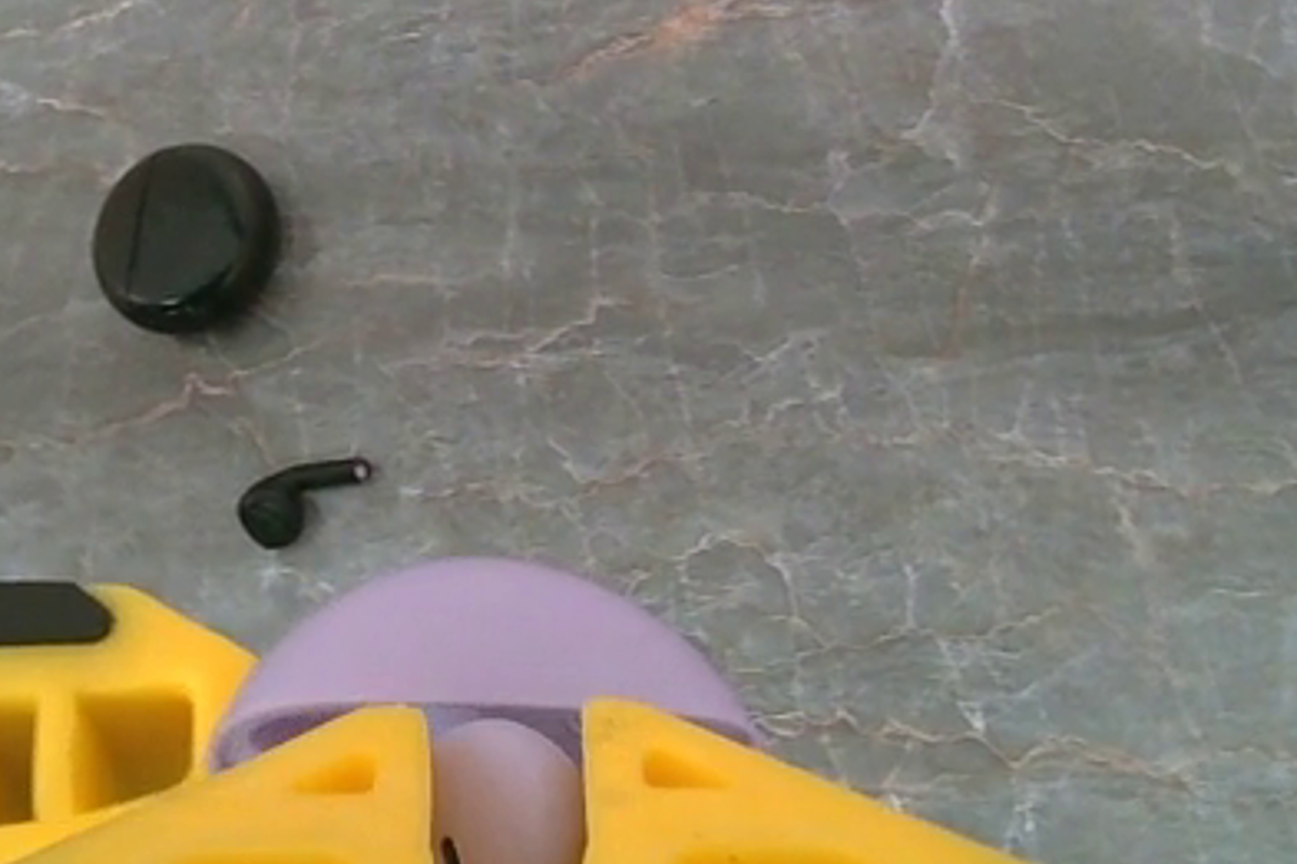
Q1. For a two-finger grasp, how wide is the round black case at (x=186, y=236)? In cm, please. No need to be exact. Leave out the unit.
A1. 5

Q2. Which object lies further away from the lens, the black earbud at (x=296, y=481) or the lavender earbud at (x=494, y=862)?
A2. black earbud

